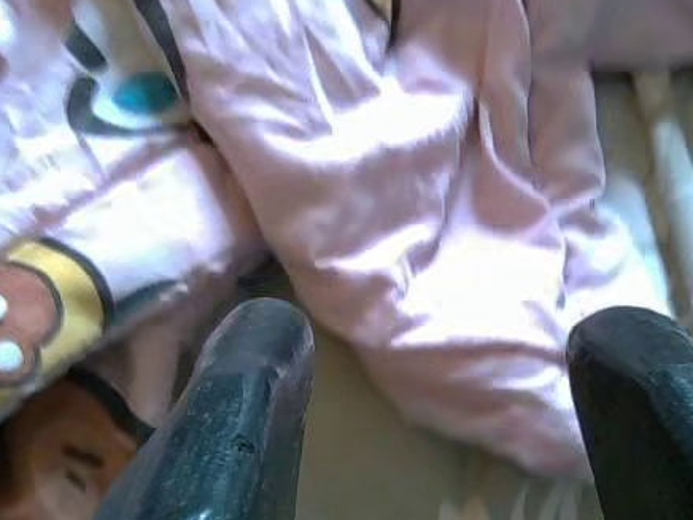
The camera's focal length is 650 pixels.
> Give me the difference in range between pixel (x=458, y=374) and pixel (x=248, y=312), the first being farther.
(A) 15.3 cm
(B) 3.5 cm
(C) 7.3 cm
A
> depth of pixel (x=371, y=128)
(A) 14.2 cm
(B) 27.6 cm
B
> How far back from the lens is pixel (x=595, y=363)?
(A) 8.9 cm
(B) 18.4 cm
A
> How much distance separates the camera from pixel (x=336, y=285)?
(A) 26.3 cm
(B) 64.8 cm
(C) 41.3 cm
A
> Let me know the depth of pixel (x=180, y=199).
(A) 27.2 cm
(B) 16.0 cm
(C) 9.4 cm
(D) 5.5 cm
A
> Depth estimate for pixel (x=593, y=256), please.
(A) 16.2 cm
(B) 29.8 cm
(C) 8.8 cm
(D) 54.9 cm
B
> What's the 3D distance pixel (x=371, y=128) to pixel (x=595, y=363)?
(A) 13.0 cm
(B) 31.0 cm
(C) 47.9 cm
(D) 20.1 cm
D
